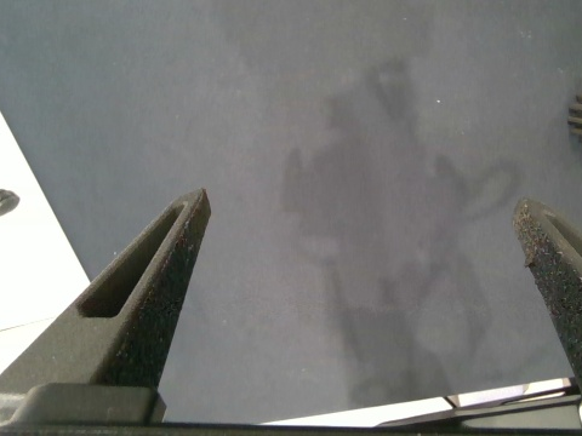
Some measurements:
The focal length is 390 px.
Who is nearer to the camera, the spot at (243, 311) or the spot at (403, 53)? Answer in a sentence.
Depth-wise, of the spot at (243, 311) and the spot at (403, 53), the nearer is the spot at (403, 53).

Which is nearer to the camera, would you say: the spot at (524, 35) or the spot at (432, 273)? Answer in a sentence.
Of the two, the spot at (524, 35) and the spot at (432, 273), the one nearest the camera is the spot at (524, 35).

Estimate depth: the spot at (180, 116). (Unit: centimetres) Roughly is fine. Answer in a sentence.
The camera depth at the spot at (180, 116) is 30 centimeters.

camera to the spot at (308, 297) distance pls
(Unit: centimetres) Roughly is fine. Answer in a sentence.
From where the picture was taken, the spot at (308, 297) is about 34 centimeters away.

